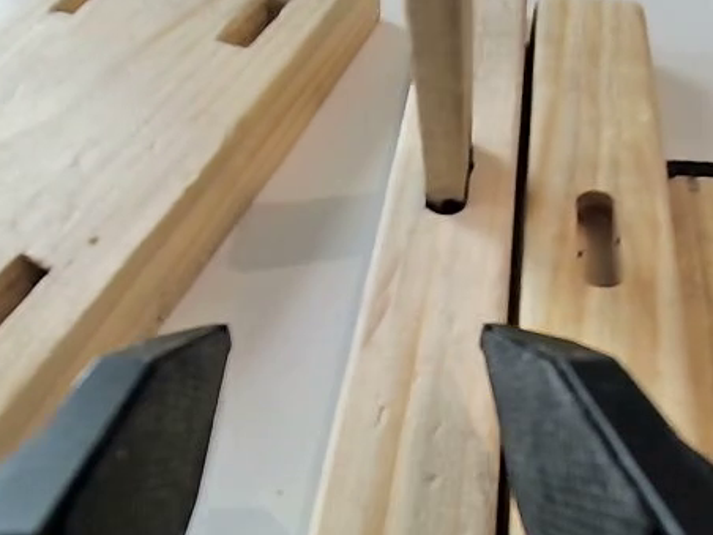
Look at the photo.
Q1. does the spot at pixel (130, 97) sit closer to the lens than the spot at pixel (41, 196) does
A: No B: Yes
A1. A

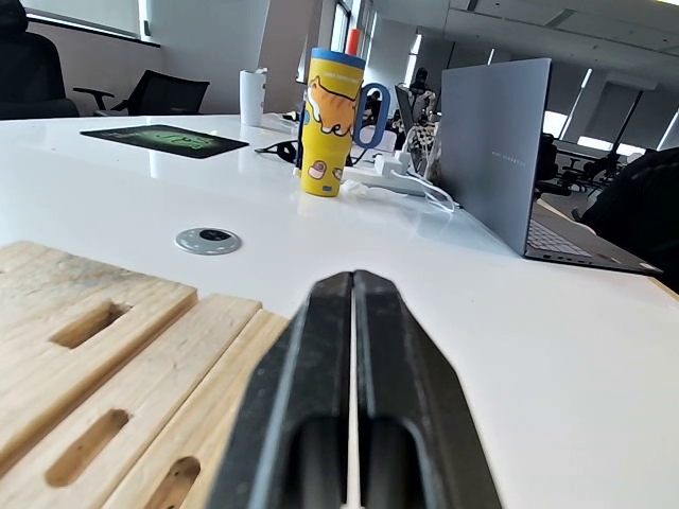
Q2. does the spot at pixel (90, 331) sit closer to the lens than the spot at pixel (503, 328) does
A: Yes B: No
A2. A

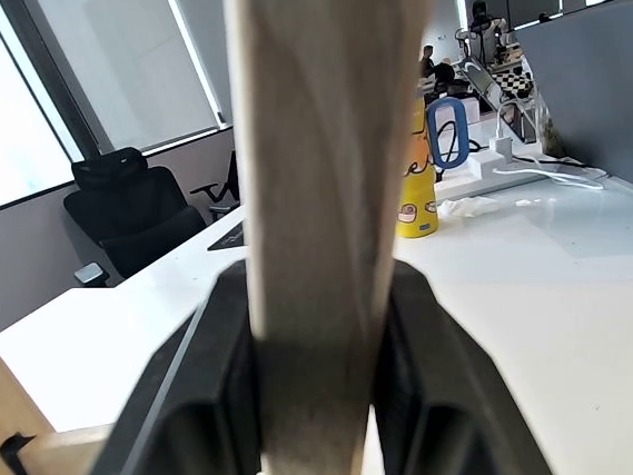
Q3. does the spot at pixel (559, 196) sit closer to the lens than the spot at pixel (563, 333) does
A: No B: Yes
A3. A

